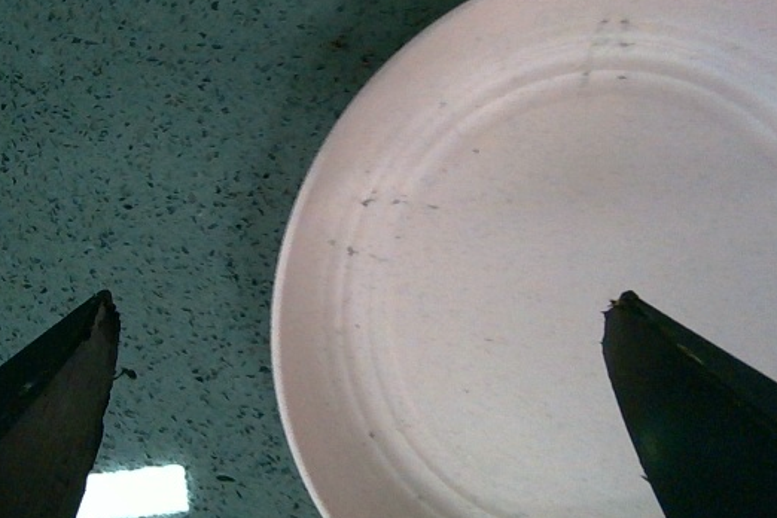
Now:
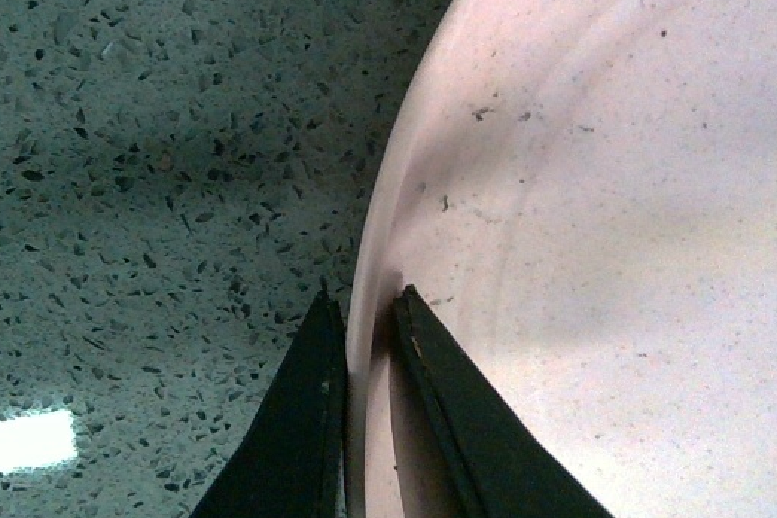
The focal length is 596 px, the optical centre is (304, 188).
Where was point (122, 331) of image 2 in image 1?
[171, 287]
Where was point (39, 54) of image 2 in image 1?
[130, 147]
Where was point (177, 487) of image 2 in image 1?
[202, 378]
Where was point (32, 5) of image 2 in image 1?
[127, 124]
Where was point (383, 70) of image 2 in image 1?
[302, 145]
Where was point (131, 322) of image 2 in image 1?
[176, 282]
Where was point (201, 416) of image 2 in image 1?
[213, 336]
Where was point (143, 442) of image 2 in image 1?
[183, 351]
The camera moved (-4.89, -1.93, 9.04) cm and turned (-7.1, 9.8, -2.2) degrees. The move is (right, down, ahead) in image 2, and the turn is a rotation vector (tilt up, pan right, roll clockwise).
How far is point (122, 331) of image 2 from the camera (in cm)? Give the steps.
Same point in image 1: (171, 287)
Lens distortion: small
Without the rotation = (171, 287) rotated by (7.1, -9.8, 2.2) degrees = (58, 208)
Disparity in y = 208 - 331 = -123 px
Pixels from centre = 208 - 188 = 20 px
Depth = (focal length × move down - pixels from centre × move ahead) / disparity = (596 × (-1.93) - 20 × 9.04) / (-123) = (-1150.28 - 180.8) / (-123) = -1331.08 / (-123) = 10.8 cm
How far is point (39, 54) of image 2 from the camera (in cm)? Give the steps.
Same point in image 1: (130, 147)
Lens distortion: small
Without the rotation = (130, 147) rotated by (7.1, -9.8, 2.2) degrees = (11, 57)
Disparity in x = 11 - 39 = -28 px
Pixels from centre = 11 - 304 = -293 px
Depth = (focal length × move right - pixels from centre × move ahead) / disparity = (596 × (-4.89) - (-293) × 9.04) / (-28) = (-2914.44 - (-2648.72)) / (-28) = -265.72 / (-28) = 9.5 cm
